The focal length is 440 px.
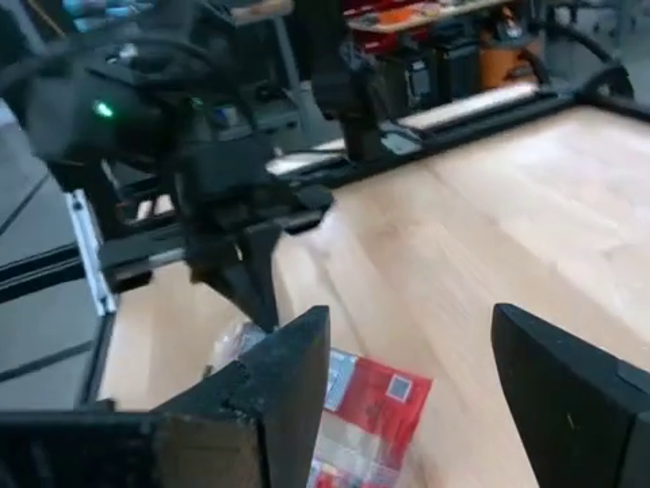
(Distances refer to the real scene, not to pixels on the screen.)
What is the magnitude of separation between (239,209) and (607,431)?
0.982ft

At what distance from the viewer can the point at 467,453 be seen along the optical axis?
0.266 meters

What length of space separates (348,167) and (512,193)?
0.764 feet

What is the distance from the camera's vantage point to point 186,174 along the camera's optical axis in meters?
0.317

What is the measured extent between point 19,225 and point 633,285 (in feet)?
11.344

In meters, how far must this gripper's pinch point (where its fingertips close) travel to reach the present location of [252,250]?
0.241

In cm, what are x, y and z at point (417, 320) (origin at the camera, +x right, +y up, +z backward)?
(8.1, -6.6, -37.3)

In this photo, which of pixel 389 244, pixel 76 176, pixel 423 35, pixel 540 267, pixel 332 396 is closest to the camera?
pixel 332 396

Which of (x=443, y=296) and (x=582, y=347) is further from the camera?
(x=443, y=296)

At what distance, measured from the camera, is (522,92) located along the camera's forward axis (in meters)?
0.737

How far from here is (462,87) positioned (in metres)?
2.804

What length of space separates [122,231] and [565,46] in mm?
3624

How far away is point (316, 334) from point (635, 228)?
43.4 cm

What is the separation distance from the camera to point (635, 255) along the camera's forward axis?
0.366m

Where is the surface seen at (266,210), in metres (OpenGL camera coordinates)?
(-0.045, 0.026, -0.347)

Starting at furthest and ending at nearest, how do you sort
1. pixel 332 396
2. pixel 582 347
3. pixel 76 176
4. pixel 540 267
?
pixel 76 176, pixel 540 267, pixel 332 396, pixel 582 347

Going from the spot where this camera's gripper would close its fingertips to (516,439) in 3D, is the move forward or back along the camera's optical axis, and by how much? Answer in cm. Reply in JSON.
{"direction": "forward", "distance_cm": 15.7}

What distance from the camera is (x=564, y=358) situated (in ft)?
0.232

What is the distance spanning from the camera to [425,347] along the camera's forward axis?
345mm

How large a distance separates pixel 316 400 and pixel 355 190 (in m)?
0.533

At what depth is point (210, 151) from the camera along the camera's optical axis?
0.977 feet

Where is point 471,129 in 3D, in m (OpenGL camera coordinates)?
(0.223, 0.173, -0.645)

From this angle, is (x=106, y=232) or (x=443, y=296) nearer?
(x=443, y=296)

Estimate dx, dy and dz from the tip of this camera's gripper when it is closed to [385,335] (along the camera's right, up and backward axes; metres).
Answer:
(0.031, -0.058, -0.261)

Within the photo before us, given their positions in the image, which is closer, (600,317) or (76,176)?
(600,317)

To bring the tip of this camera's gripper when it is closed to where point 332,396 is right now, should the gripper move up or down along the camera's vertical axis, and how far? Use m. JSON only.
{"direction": "down", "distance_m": 0.074}

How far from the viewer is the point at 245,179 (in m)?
0.308
